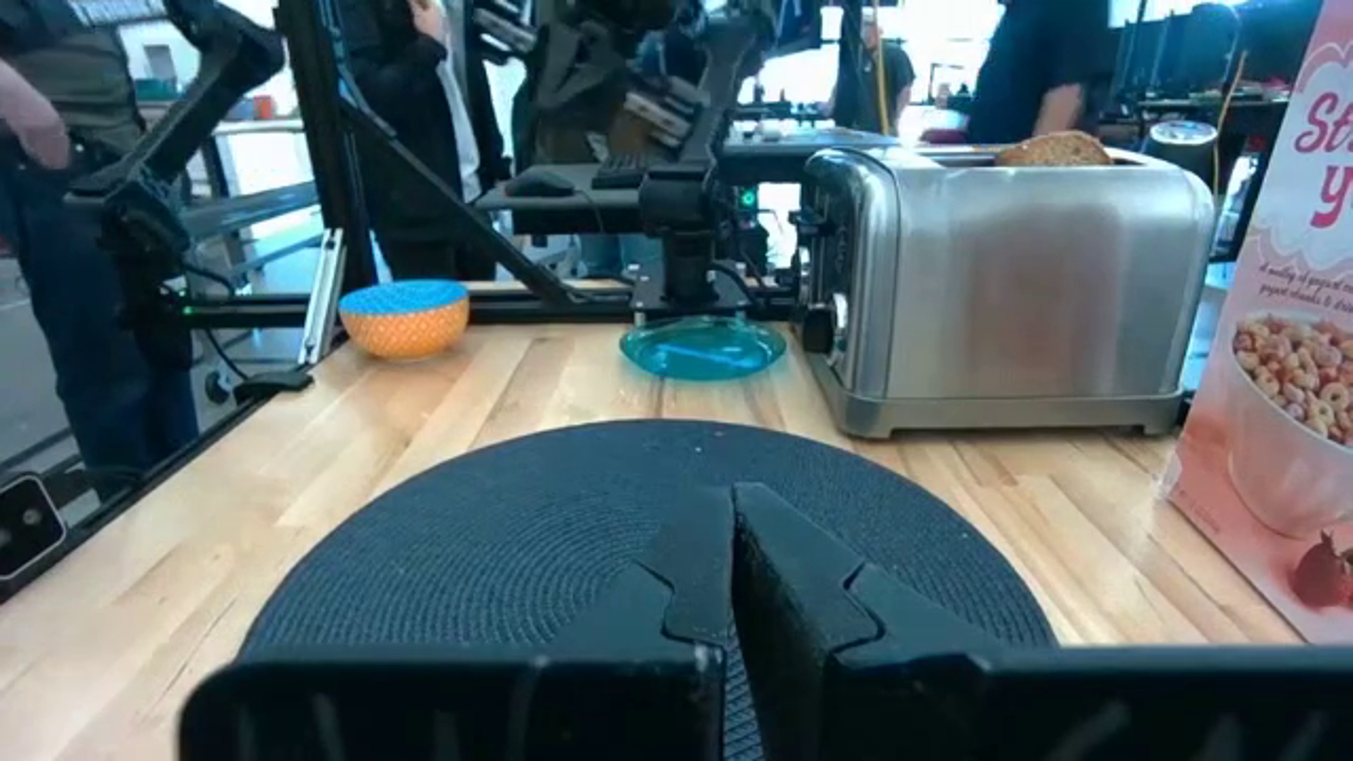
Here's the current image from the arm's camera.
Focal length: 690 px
1. If the bowl at pixel 406,316 is the target, which direction of camera turn would worsen the aim, right or left?
(1) right
(2) left
(1)
2. Would the toast at pixel 1064,149 mostly fit inside a crop of the image's right half?
(1) yes
(2) no
(1)
